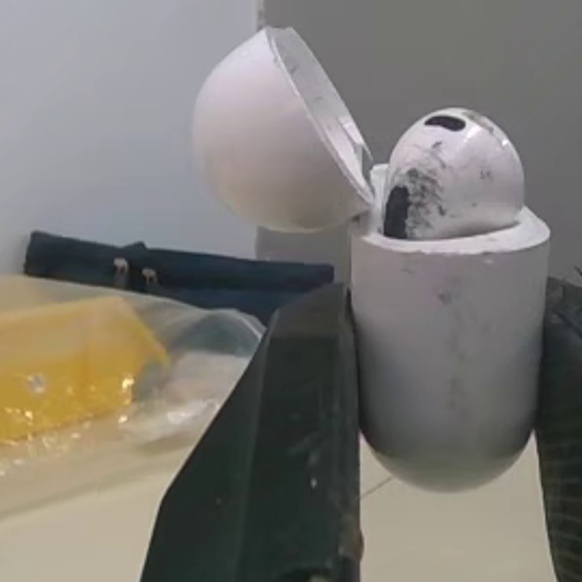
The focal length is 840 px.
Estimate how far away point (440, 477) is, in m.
0.085
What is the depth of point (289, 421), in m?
0.069
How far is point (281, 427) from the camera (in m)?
0.068
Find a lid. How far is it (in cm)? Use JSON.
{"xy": [283, 160], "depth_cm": 8.5}
